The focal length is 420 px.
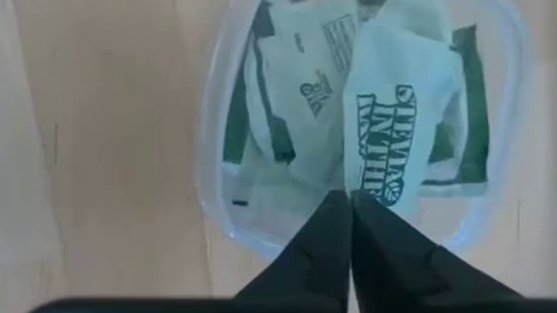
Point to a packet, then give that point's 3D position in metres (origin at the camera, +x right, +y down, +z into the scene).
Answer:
(401, 129), at (0.032, -0.007, 0.107)

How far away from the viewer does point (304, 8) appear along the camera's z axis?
108 millimetres

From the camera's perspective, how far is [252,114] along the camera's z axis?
0.114m

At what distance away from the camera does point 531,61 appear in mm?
180

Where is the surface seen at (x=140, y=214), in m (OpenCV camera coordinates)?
(-0.047, 0.020, 0.148)

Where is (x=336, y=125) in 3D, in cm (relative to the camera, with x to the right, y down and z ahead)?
(1.5, -0.8, 10.8)

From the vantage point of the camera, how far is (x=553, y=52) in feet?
0.599

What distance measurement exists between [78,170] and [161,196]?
0.090 ft

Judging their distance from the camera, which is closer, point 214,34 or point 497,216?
point 214,34

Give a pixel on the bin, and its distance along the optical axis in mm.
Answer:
(226, 111), 118 mm

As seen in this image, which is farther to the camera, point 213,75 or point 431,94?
point 213,75

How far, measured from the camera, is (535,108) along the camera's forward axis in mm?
186

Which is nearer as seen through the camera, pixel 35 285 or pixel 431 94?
pixel 431 94

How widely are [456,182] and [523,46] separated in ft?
0.314

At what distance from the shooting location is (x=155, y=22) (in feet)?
0.451

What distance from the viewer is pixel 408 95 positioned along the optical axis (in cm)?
10.7

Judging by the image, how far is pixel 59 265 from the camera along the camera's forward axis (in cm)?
14.4

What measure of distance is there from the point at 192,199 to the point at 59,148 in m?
0.046
